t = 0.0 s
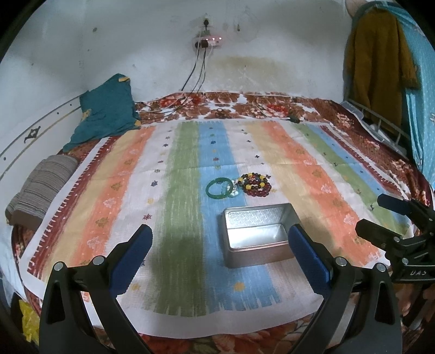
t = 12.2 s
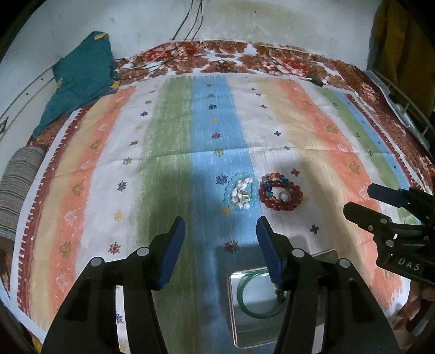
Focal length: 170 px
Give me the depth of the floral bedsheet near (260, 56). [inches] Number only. 24.7
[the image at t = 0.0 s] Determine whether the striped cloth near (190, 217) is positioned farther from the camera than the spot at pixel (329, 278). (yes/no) yes
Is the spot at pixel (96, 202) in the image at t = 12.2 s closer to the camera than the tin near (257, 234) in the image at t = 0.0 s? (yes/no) yes
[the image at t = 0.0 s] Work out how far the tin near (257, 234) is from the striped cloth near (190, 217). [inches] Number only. 5.9
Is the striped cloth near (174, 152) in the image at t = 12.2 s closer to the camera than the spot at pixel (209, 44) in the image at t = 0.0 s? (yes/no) yes
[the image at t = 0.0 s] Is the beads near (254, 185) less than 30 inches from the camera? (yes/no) yes
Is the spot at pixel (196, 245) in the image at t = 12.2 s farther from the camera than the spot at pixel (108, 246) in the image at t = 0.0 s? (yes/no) no
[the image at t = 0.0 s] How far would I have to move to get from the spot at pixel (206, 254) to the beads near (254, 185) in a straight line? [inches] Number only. 9.2
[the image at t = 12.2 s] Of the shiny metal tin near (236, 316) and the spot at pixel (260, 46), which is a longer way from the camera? spot at pixel (260, 46)
